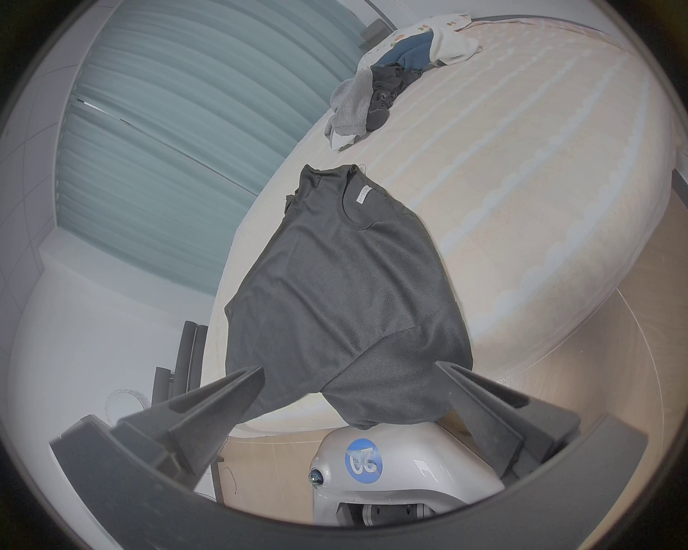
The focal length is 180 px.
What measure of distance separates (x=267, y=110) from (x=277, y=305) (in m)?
1.579

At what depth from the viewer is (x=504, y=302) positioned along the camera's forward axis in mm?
115

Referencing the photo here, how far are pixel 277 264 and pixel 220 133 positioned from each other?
152.7 centimetres

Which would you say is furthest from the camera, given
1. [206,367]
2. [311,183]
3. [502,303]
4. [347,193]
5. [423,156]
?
[206,367]

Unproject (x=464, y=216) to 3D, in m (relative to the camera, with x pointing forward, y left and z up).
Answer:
(0.160, -0.120, 0.059)

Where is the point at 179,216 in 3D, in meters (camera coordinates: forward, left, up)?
(1.446, 1.657, 0.598)

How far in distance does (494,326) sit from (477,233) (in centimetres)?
8.3

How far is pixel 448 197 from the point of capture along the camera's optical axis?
180mm

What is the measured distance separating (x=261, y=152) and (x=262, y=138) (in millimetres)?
118

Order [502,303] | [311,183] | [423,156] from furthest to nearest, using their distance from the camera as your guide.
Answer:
[311,183] → [423,156] → [502,303]

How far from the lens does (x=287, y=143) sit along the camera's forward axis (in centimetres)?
130.5

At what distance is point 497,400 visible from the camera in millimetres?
46

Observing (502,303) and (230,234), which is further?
(230,234)

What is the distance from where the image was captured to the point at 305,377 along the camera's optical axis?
0.224 metres

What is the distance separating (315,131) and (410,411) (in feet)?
3.871

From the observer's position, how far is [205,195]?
4.628 ft

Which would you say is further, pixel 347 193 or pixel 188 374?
pixel 188 374

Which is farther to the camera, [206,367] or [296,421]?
[206,367]

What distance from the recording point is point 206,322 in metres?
2.102

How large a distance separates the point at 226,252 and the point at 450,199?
91.38 inches

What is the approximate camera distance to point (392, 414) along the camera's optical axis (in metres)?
0.152

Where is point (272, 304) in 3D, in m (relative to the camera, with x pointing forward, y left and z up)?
(0.369, 0.147, -0.061)

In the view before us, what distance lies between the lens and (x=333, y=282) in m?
0.259
